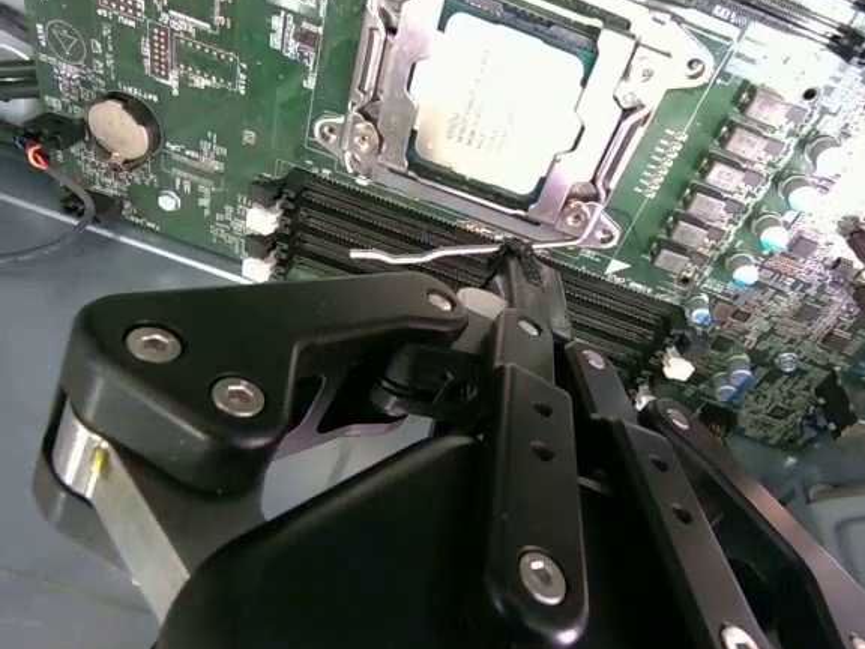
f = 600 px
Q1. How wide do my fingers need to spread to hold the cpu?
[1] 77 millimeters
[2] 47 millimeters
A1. 2

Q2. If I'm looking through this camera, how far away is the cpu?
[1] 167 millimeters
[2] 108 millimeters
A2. 1

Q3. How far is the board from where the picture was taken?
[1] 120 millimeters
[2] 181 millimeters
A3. 2

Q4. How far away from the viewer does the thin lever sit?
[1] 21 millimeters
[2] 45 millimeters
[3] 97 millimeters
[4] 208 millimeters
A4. 4

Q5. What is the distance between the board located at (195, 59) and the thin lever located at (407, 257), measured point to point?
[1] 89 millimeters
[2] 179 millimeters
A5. 1

